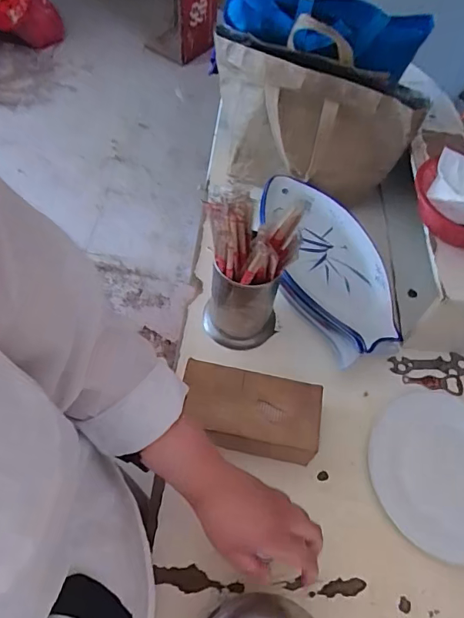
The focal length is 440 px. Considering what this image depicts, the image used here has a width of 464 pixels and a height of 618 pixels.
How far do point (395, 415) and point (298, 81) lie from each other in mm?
563

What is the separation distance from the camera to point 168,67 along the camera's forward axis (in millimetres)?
2414

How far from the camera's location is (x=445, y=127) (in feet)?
2.664

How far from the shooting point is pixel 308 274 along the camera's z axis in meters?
0.731

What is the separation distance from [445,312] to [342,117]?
0.368m

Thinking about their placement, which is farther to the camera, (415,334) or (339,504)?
(415,334)

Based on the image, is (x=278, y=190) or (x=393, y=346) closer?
(x=393, y=346)

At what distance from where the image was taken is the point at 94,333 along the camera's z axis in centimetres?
39.9

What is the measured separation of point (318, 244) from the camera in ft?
2.545

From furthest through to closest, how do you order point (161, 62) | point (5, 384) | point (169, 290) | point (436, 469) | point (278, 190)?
point (161, 62)
point (169, 290)
point (278, 190)
point (436, 469)
point (5, 384)

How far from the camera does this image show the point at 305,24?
2.075 feet

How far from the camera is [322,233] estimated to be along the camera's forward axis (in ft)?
2.582

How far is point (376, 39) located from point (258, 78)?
196mm

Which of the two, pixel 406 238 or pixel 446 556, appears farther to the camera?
pixel 406 238

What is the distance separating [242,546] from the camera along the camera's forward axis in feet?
1.466

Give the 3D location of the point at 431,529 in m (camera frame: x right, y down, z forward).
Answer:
(0.271, 0.301, 0.602)

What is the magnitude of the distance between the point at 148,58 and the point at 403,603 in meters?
2.689

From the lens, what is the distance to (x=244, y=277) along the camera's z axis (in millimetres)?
586

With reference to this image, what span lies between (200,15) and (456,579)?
8.072 feet

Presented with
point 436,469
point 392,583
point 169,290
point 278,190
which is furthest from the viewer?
point 169,290

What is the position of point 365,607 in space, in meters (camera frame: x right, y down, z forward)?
(0.163, 0.363, 0.537)

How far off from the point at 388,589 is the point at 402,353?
339 mm

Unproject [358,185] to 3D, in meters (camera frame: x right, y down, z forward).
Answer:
(0.247, -0.241, 0.869)
